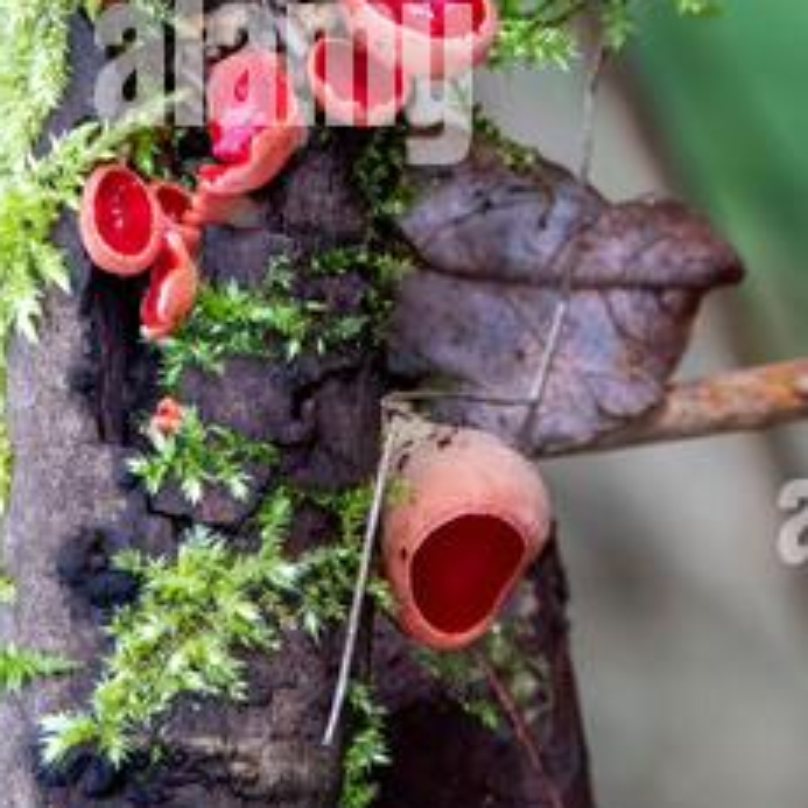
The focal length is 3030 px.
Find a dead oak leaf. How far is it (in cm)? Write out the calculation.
Location: (522, 288)
Edges: (400, 285), (736, 281)
Apparent size = sqrt((736 - 400)^2 + (285 - 281)^2) = 336 px
True size ≈ 5.3 cm
Distance = focal length * true size / apparent size = 3030 * 5.3 / 336 = 47.8 cm
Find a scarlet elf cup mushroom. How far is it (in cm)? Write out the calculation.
Location: (459, 529)
Edges: (445, 648), (466, 431)
Apparent size = sqrt((466 - 445)^2 + (648 - 431)^2) = 218 px
True size ≈ 2.9 cm
Distance = focal length * true size / apparent size = 3030 * 2.9 / 218 = 40.3 cm
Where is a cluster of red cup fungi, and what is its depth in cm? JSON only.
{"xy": [267, 110], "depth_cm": 38.5}
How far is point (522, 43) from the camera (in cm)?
42.2
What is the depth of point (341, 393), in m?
0.395
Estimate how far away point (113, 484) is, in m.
0.387
